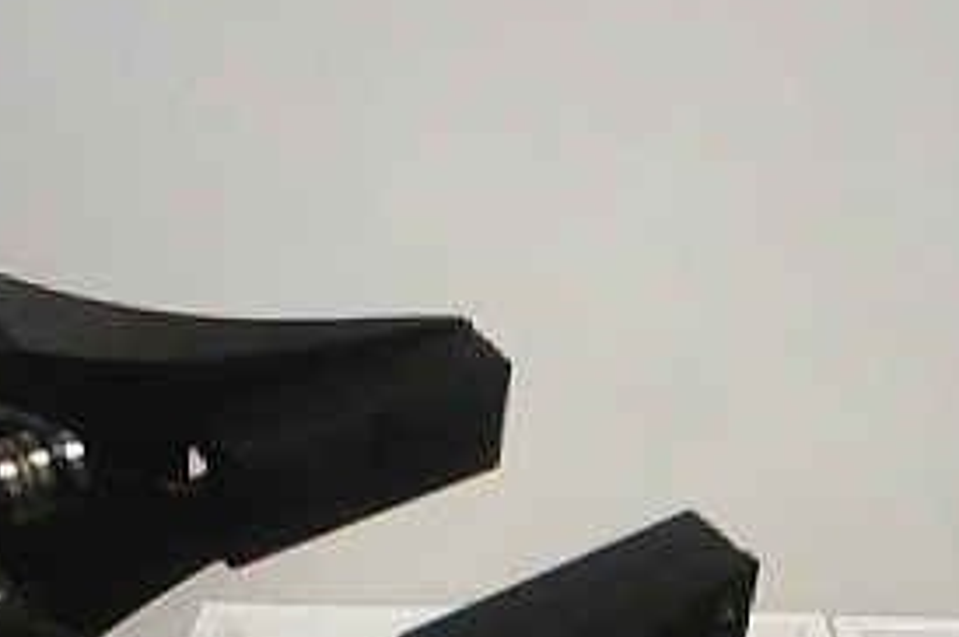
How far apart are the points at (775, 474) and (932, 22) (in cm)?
23.6
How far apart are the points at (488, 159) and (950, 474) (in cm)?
28.7
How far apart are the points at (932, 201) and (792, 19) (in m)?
0.112
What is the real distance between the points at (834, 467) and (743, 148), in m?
0.173
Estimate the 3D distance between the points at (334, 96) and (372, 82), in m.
0.020
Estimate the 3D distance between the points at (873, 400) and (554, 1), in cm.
25.4
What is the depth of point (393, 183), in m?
0.836
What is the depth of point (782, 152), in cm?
82.7
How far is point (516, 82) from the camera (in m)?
0.816
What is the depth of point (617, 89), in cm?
81.5
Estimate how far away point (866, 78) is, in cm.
81.2
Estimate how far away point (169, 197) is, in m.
0.838
